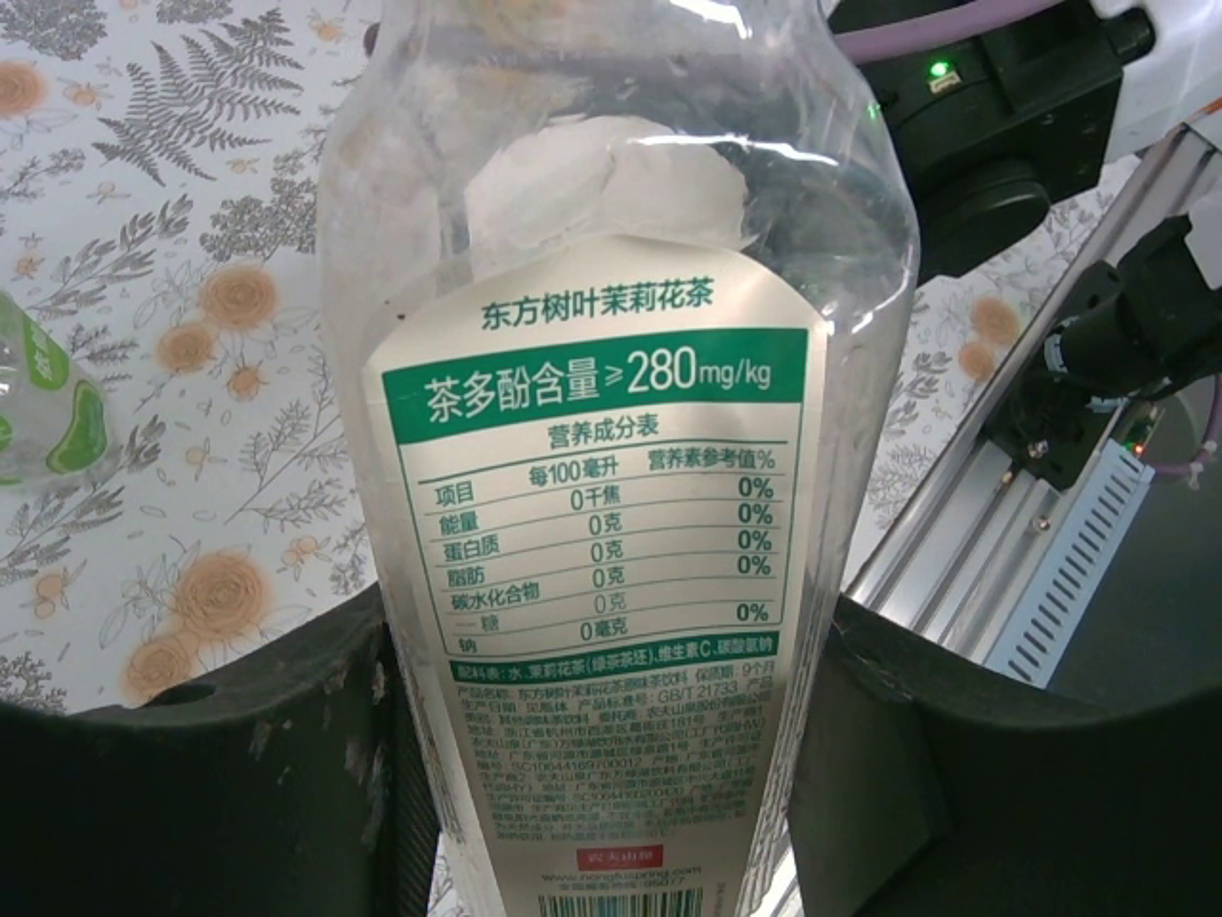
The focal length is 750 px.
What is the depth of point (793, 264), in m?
0.070
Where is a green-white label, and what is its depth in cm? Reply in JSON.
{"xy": [596, 421], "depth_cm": 7.2}
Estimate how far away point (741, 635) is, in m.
0.085
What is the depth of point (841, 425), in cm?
7.7
